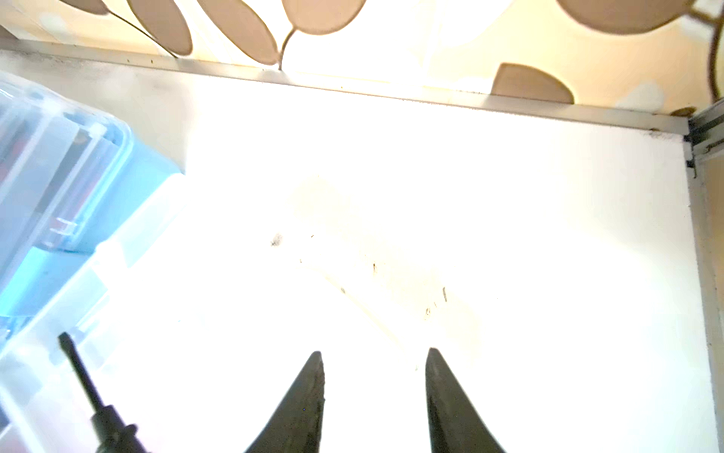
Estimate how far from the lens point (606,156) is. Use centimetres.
27.0
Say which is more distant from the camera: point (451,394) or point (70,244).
point (70,244)
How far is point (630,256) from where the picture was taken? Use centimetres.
24.1
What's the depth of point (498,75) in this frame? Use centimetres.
28.0
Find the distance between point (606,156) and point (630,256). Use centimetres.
10.1
